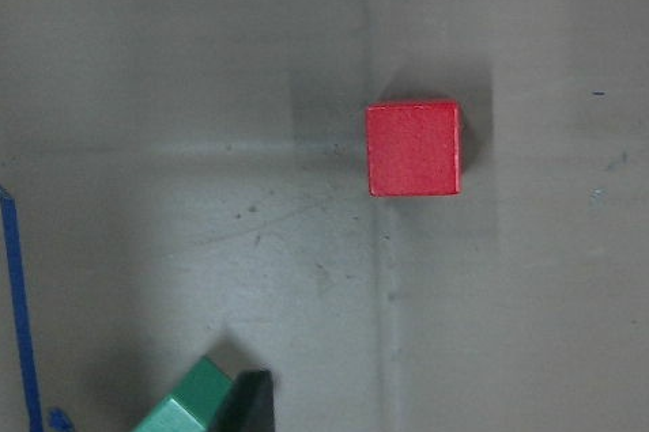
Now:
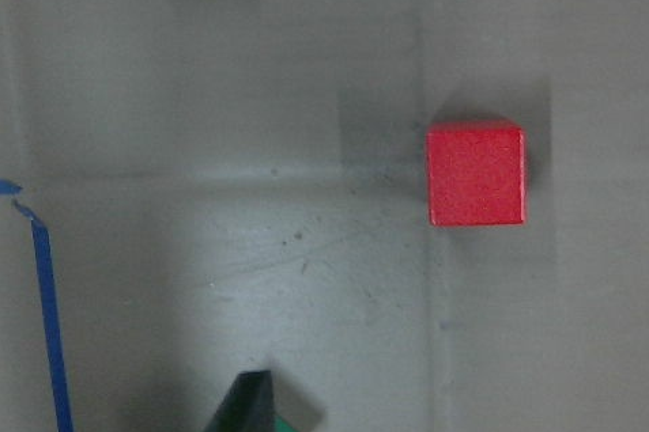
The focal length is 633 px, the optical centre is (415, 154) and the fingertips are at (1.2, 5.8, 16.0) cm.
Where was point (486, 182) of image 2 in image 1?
[423, 154]
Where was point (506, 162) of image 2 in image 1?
[442, 135]
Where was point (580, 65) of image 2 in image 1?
[520, 47]
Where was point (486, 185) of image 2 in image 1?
[423, 157]
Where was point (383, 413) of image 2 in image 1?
[334, 381]
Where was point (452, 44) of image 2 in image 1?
[398, 25]
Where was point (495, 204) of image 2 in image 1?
[432, 175]
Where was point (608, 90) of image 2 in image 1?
[547, 70]
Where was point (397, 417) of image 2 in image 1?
[348, 385]
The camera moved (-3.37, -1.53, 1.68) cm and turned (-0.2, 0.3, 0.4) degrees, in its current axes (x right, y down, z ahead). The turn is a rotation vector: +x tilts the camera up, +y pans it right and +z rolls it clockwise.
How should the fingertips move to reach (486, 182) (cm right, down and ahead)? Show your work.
Match in image 1: (423, 154)
Lens distortion: small
With the camera's turn undone = (423, 154) rotated by (0.2, -0.3, -0.4) degrees = (420, 152)
Disparity in x = 420 − 486 = -66 px
Pixels from centre = 420 − 415 = 5 px
Depth = (focal length × move right − pixels from centre × move ahead) / disparity = (633 × (-3.37) − 5 × 1.68) / (-66) = (-2133.21 − 8.4) / (-66) = -2141.61 / (-66) = 32.4 cm
Right of the camera = (x − centre x) × depth / focal length = (486 − 415) × 32.4 / 633 = 3.6 cm
Down from the camera = (y − centre y) × depth / focal length = (182 − 154) × 32.4 / 633 = 1.4 cm
Offset = (right, down, depth) − fingertips = (3.6, 1.4, 32.4) − (1.2, 5.8, 16.0) = (2.4, -4.4, 16.4) cm
Between the fingers? no
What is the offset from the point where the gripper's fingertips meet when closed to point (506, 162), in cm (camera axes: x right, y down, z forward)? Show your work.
Match in image 1: (442, 135)
Lens distortion: small
With the camera's turn undone = (442, 135) rotated by (0.2, -0.3, -0.4) degrees = (439, 133)
Disparity in x = 439 − 506 = -67 px
Pixels from centre = 439 − 415 = 24 px
Depth = (focal length × move right − pixels from centre × move ahead) / disparity = (633 × (-3.37) − 24 × 1.68) / (-67) = (-2133.21 − 40.32) / (-67) = -2173.53 / (-67) = 32.4 cm
Right of the camera = (x − centre x) × depth / focal length = (506 − 415) × 32.4 / 633 = 4.7 cm
Down from the camera = (y − centre y) × depth / focal length = (162 − 154) × 32.4 / 633 = 0.4 cm
Offset = (right, down, depth) − fingertips = (4.7, 0.4, 32.4) − (1.2, 5.8, 16.0) = (3.5, -5.4, 16.4) cm
Between the fingers? no
